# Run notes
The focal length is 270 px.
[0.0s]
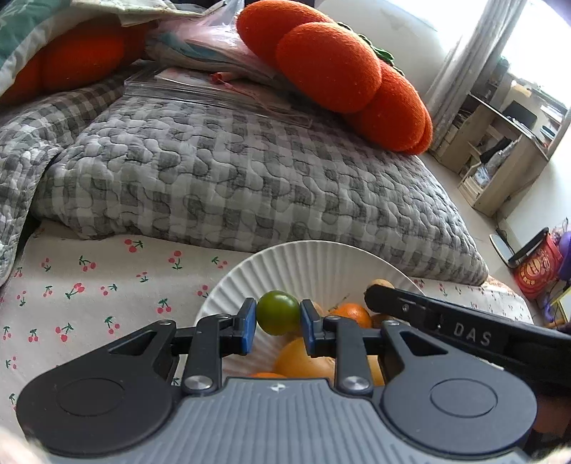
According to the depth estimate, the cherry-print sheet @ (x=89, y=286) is 172 millimeters from the camera.
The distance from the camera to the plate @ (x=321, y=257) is 213 millimeters.
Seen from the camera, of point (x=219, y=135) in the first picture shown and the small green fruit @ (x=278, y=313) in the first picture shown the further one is point (x=219, y=135) in the first picture shown.
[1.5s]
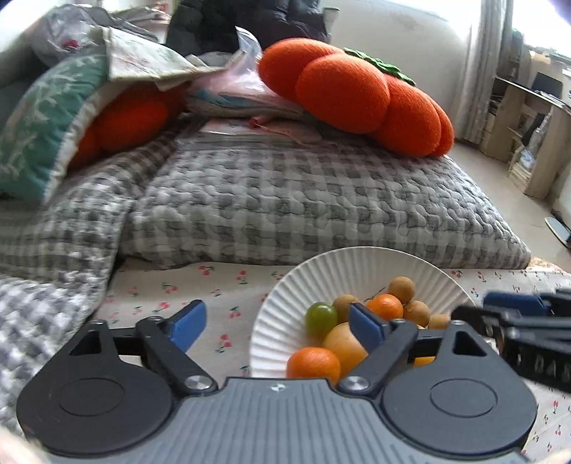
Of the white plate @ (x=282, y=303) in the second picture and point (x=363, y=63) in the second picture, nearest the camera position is the white plate @ (x=282, y=303) in the second picture.
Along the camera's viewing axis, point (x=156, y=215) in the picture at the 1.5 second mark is 272 millimeters out.
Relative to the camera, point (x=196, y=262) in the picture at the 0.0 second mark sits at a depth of 218 millimeters.
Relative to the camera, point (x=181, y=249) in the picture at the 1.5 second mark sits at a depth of 283 millimeters.
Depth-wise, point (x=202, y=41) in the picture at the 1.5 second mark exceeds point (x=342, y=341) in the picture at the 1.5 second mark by 544 millimeters.
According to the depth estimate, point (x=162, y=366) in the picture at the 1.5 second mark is 65 millimeters from the camera.
